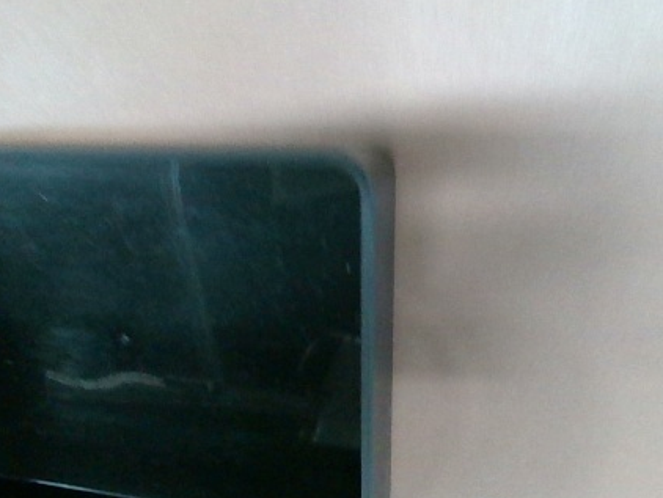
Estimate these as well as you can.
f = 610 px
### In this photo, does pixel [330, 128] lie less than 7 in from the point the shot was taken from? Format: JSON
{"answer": false}

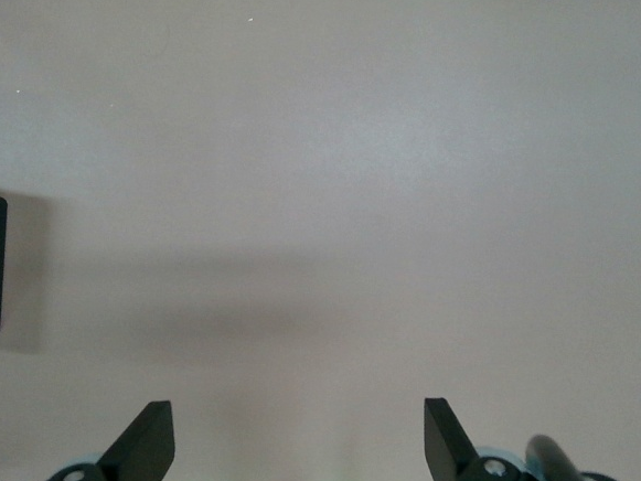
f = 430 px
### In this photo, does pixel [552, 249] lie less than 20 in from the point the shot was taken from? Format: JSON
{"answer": false}

